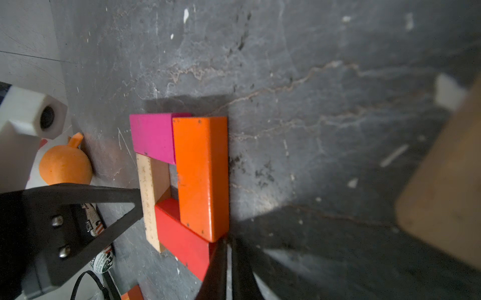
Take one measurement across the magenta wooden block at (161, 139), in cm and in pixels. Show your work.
Real size ≈ 2.8 cm
Endpoints: (160, 113), (162, 160)
Size in the image = sqrt((162 - 160)^2 + (160 - 113)^2) = 47 px
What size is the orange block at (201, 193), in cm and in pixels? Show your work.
Real size ≈ 6.1 cm
Endpoints: (199, 117), (203, 238)
Size in the image = sqrt((203 - 199)^2 + (238 - 117)^2) = 121 px
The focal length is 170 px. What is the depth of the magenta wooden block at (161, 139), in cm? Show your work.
Depth = focal length * real size / size in the image = 170 * 2.8 / 47 = 10.1 cm
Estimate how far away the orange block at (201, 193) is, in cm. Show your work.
Depth = focal length * real size / size in the image = 170 * 6.1 / 121 = 8.6 cm
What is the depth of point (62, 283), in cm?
11.7
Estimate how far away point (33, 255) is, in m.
0.111
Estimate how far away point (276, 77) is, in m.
0.069
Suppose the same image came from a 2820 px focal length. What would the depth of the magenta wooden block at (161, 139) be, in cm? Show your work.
Depth = focal length * real size / size in the image = 2820 * 2.8 / 47 = 168.0 cm
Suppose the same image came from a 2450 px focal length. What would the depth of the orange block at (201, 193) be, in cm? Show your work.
Depth = focal length * real size / size in the image = 2450 * 6.1 / 121 = 123.5 cm
